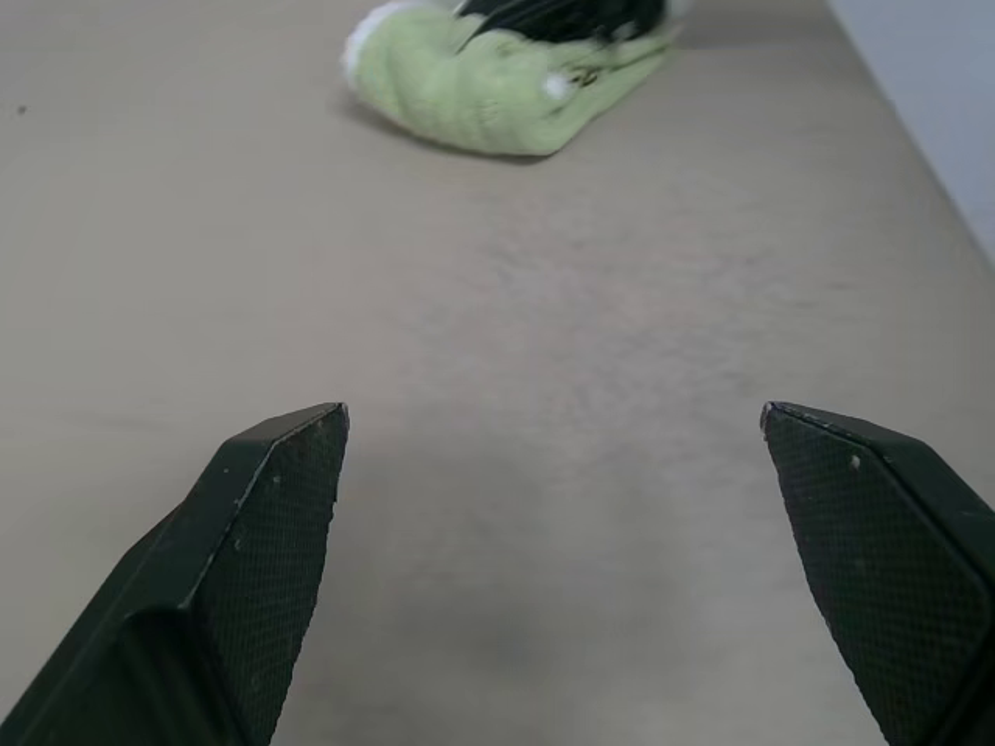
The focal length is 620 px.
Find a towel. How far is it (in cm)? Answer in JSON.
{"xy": [481, 84], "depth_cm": 26.3}
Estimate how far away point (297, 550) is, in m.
0.079
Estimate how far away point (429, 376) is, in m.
0.201
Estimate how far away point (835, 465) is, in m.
0.082
